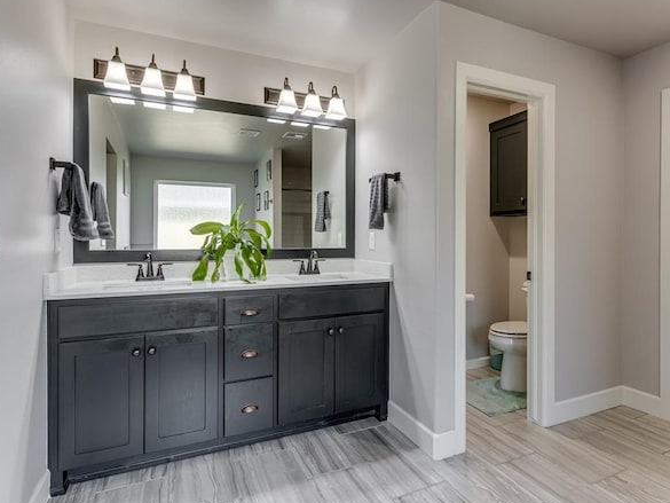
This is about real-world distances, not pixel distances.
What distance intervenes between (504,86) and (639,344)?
2.03m

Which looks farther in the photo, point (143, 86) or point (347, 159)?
point (347, 159)

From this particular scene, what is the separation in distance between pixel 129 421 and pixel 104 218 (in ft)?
3.71

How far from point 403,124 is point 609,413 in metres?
2.42

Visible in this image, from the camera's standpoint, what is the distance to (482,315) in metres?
3.55

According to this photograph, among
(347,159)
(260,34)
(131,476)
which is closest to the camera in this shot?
(131,476)

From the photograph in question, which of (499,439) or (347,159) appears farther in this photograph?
(347,159)

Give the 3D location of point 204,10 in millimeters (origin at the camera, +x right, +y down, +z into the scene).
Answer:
(-730, -1348, 2154)

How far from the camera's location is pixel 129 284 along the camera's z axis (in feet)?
7.48

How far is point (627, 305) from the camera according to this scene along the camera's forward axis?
9.07 feet

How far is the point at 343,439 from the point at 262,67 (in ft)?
8.22

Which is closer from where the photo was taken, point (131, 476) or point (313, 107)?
point (131, 476)

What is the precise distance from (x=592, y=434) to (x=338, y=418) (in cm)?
155

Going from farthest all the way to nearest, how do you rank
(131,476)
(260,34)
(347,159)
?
(347,159), (260,34), (131,476)

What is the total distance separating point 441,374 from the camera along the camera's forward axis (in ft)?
7.03

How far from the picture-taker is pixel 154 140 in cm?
251

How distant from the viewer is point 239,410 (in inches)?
86.5

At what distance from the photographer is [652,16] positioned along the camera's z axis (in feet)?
7.19

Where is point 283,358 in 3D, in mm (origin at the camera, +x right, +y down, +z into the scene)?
(-301, 623, 2299)

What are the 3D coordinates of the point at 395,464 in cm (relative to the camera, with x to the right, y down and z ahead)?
(32, 113, 208)

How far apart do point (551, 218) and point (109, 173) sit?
278cm

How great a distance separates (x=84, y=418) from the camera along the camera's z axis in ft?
6.22

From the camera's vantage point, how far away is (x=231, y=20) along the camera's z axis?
88.3 inches
